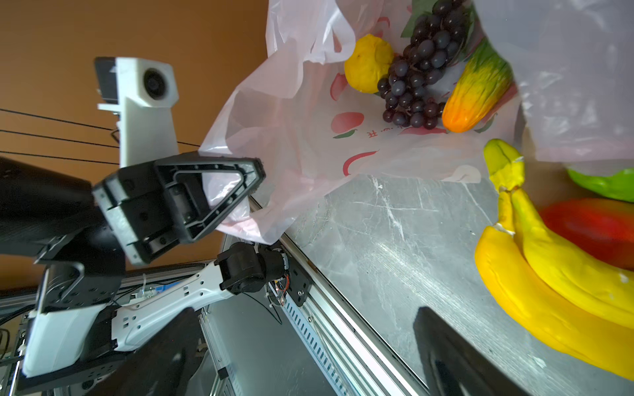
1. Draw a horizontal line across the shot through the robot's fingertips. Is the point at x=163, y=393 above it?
No
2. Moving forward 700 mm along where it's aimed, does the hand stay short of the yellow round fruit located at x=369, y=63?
No
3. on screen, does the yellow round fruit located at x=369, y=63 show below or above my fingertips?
Above
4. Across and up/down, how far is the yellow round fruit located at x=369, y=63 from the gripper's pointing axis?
Right 9.2 cm; up 9.8 cm
